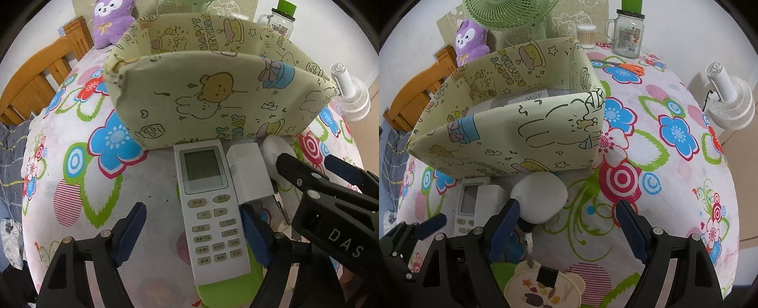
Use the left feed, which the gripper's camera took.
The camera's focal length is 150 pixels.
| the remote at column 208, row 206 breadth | 4cm |
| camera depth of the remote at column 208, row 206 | 11cm |
